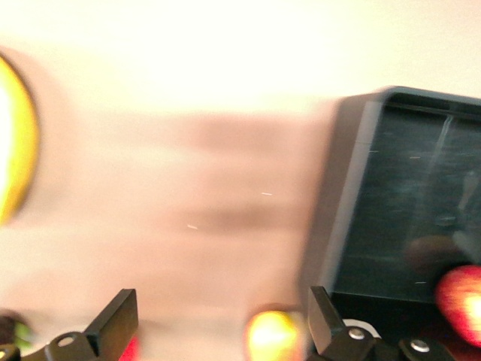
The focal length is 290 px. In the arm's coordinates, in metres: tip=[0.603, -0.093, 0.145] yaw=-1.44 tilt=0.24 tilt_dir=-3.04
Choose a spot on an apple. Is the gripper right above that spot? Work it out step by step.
Apple: pixel (458, 289)
Going straight down, the gripper lands at: (233, 195)
Error right in the image: about 0.234 m
Error up in the image: about -0.095 m
Image right, in the arm's axes = (cos(yaw), sin(yaw)) = (cos(-1.44), sin(-1.44)) = (0.130, -0.991)
Image up, in the arm's axes = (-sin(yaw), cos(yaw)) = (0.991, 0.130)
Move = error right * image right + error up * image up = 0.234 * (0.130, -0.991) + (-0.095) * (0.991, 0.130) = (-0.064, -0.244) m
Goal = tip + move = (0.603, -0.093) + (-0.064, -0.244) = (0.539, -0.337) m
Distance to move = sqrt((-0.064)^2 + (-0.244)^2) = 0.252 m
Lined up (within 0.02 m)? 0.252 >= 0.02, so no
